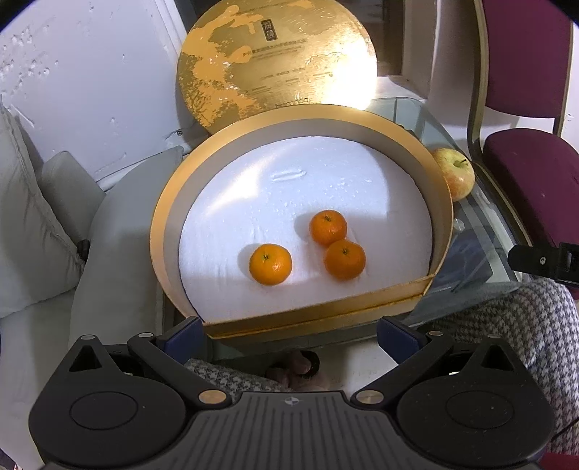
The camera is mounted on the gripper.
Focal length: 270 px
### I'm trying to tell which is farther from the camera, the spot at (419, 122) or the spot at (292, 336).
The more distant is the spot at (419, 122).

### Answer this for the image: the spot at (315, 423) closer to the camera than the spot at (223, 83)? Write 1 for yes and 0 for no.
1

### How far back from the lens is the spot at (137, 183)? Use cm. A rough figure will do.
About 45 centimetres.

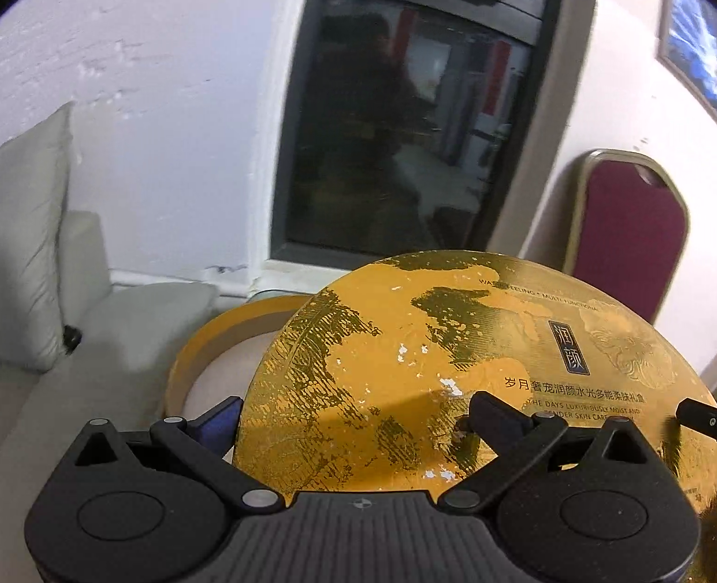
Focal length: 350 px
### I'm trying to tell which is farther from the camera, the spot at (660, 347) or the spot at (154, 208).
The more distant is the spot at (154, 208).

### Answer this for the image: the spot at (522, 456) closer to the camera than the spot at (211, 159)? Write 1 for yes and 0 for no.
1

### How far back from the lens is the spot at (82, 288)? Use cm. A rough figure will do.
About 52 centimetres.

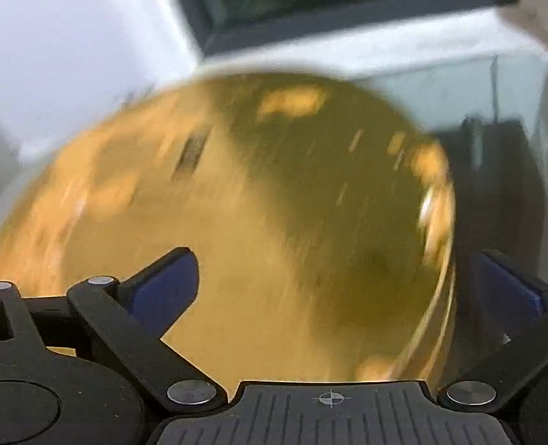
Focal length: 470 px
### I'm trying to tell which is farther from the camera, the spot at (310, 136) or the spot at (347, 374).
The more distant is the spot at (310, 136).

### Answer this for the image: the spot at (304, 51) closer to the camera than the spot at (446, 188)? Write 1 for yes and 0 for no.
0

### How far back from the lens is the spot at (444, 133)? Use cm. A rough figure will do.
About 47 centimetres.

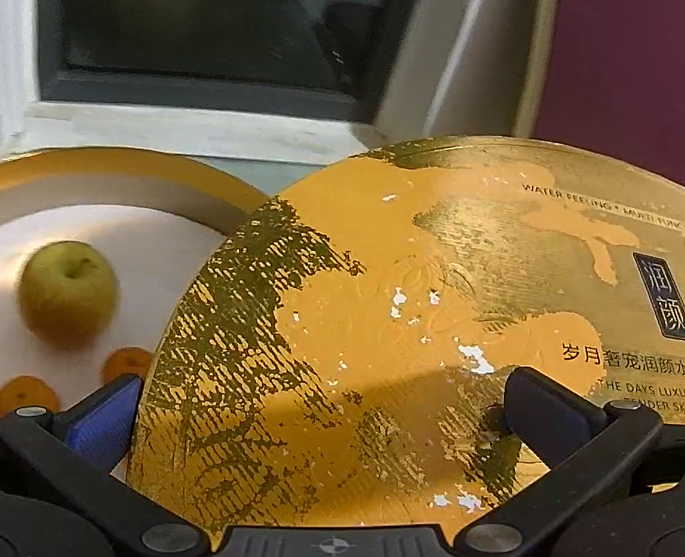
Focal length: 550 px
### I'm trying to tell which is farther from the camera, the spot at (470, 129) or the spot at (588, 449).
The more distant is the spot at (470, 129).

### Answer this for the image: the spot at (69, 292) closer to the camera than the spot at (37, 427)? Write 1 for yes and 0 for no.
0

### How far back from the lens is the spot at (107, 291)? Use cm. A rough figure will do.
About 36 centimetres.

